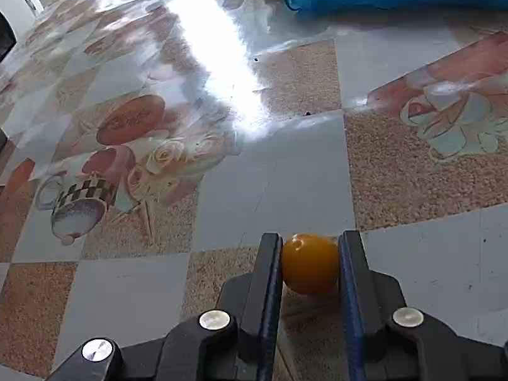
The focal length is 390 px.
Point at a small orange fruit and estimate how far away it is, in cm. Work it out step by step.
Pixel: (308, 257)
Opposite edges: (310, 233), (310, 295)
Span in the image = 295 - 233 = 62 px
True span ≈ 1.9 cm
Depth = focal length × true span / span in the image = 390 × 1.9 / 62 = 12.0 cm
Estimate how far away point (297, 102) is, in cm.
19.0
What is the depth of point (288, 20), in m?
0.251
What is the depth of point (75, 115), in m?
0.253
